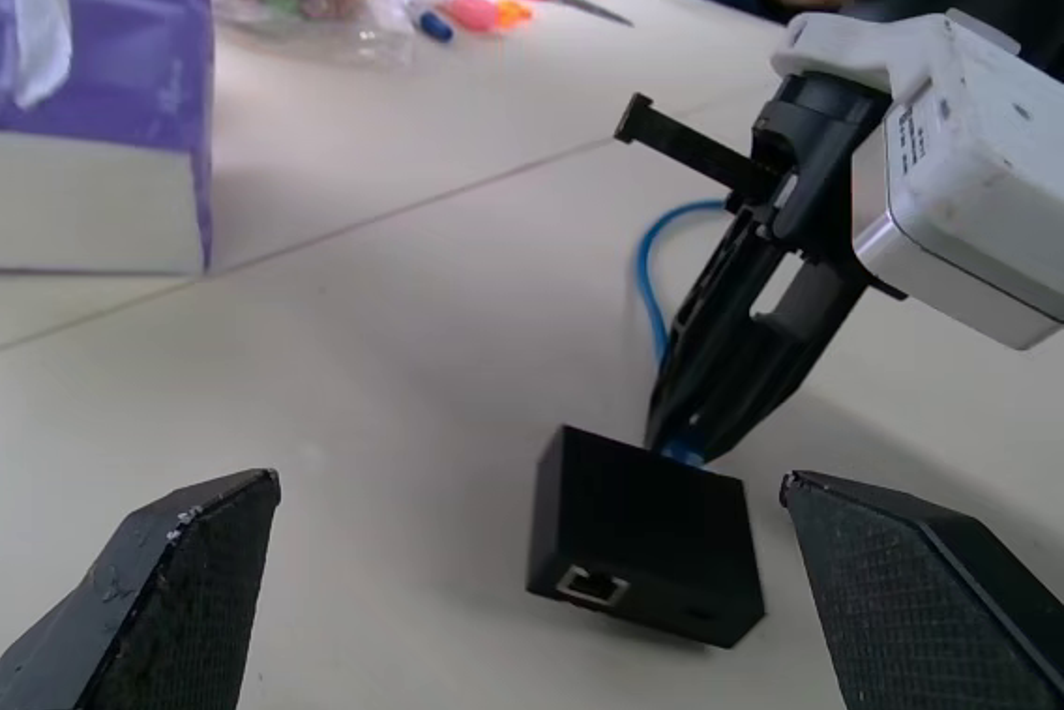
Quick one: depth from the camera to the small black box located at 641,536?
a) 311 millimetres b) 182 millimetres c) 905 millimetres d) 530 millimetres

b

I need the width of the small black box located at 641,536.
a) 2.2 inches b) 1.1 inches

a

